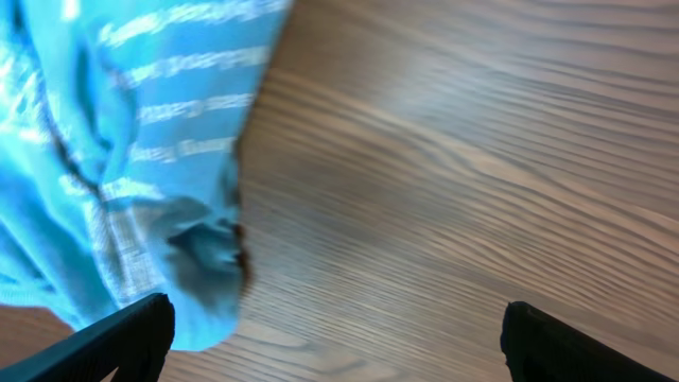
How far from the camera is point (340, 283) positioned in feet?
0.730

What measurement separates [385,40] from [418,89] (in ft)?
0.101

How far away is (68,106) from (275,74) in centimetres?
10.6

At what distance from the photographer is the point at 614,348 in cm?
23.0

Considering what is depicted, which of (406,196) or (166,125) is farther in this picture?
(406,196)

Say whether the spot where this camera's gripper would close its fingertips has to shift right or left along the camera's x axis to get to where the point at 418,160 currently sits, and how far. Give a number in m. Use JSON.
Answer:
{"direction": "right", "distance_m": 0.045}

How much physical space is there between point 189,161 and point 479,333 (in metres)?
0.210

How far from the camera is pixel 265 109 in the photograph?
19.2 cm

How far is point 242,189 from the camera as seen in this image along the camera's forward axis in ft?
0.675

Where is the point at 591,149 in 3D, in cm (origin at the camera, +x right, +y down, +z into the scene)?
(14.1, -2.4, 19.1)

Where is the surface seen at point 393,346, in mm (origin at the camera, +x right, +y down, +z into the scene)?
(36, 106, 236)

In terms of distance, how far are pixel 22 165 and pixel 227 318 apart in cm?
14.7

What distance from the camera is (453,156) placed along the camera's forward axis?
196 mm

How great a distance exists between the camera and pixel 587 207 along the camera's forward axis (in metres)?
0.202

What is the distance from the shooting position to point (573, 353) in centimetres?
6.8

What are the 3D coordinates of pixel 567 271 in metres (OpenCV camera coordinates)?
(0.142, 0.050, 0.214)

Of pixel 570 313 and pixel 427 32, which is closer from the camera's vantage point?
pixel 427 32

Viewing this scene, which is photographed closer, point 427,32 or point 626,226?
point 427,32

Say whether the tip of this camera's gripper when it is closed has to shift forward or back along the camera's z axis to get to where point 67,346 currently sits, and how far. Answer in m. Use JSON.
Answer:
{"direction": "back", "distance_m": 0.031}

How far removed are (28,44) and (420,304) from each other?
261 millimetres

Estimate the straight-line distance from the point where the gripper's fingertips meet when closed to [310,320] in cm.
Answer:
14.8

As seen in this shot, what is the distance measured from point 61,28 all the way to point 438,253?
234 mm

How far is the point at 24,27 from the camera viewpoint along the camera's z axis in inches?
6.68

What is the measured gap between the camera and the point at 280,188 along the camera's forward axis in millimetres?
205

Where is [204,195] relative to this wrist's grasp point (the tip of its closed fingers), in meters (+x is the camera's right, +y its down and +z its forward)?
(-0.072, -0.032, 0.089)
